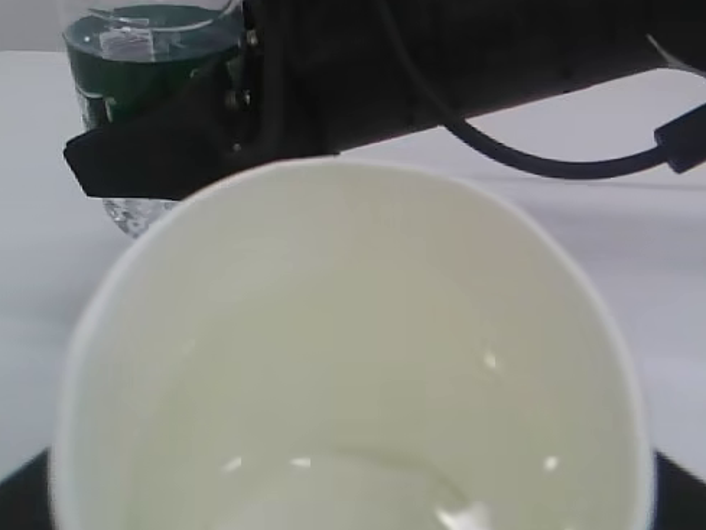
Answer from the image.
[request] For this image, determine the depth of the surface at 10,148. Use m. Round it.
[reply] 0.42
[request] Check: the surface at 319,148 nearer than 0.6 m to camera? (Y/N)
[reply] Y.
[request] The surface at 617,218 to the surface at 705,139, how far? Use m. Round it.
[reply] 0.12
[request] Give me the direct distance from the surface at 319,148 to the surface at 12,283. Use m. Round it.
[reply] 0.17
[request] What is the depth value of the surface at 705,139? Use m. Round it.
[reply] 0.22
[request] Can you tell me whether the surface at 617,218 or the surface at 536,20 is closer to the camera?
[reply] surface at 536,20
